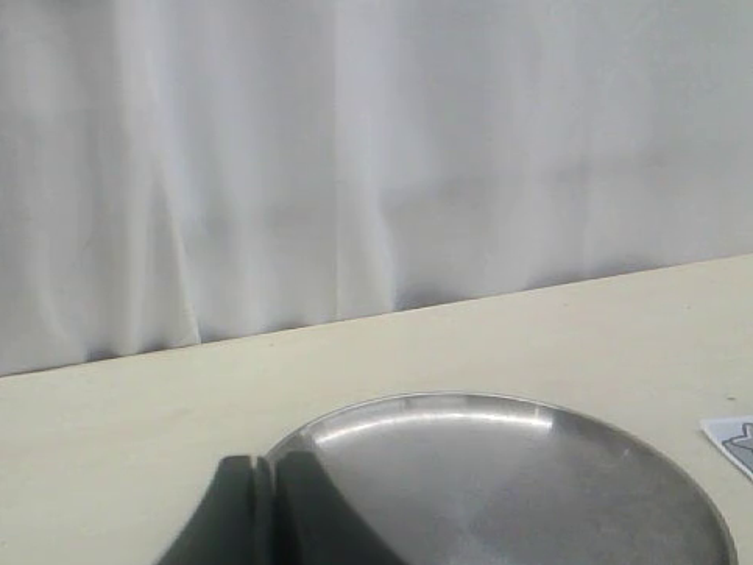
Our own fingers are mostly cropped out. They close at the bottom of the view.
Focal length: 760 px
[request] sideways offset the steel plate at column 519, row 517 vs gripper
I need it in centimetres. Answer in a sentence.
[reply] Lining my fingers up with the steel plate at column 519, row 517 takes a sideways move of 13.9 cm to the right.
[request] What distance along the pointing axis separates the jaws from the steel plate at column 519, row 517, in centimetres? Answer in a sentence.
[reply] The approach-axis offset between the TCP and the steel plate at column 519, row 517 is 26.6 cm.
